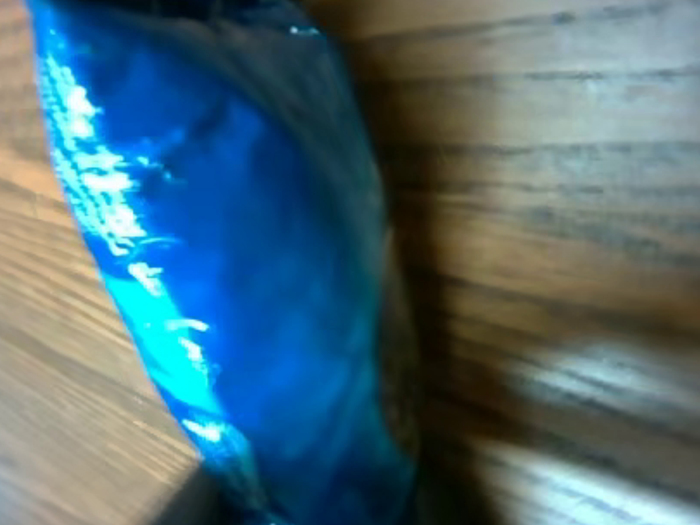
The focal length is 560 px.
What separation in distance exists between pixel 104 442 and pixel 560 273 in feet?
0.571

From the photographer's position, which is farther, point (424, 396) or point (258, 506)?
point (424, 396)

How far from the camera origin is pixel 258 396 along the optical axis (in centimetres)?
6.9

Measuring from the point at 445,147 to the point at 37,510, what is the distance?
29.4 cm

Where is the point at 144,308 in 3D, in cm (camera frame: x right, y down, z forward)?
(-2.4, 0.5, 6.6)

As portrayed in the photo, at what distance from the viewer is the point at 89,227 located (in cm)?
6.4

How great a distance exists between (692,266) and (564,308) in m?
0.017

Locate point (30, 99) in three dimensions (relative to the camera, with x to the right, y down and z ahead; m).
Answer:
(-0.083, -0.043, 0.141)

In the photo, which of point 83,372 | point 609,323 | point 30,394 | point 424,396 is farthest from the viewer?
point 30,394

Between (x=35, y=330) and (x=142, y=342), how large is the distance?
15.1 cm

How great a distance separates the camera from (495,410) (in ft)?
0.315

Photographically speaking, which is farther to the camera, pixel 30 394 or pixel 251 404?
pixel 30 394

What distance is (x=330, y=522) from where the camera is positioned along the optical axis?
0.254 feet

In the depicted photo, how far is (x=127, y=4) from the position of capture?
6.5 centimetres

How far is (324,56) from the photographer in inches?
3.09

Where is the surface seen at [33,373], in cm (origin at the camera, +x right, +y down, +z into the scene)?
(-12.2, 4.3, 21.0)

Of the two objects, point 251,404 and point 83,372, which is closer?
point 251,404

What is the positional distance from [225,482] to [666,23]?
3.00 inches

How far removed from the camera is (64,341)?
0.183 metres

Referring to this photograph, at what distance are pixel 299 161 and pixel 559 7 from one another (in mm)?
37

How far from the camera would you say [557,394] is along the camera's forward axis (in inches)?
3.48

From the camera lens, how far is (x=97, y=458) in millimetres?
204

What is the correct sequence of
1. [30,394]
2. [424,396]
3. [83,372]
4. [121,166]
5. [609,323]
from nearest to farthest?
[121,166] < [609,323] < [424,396] < [83,372] < [30,394]
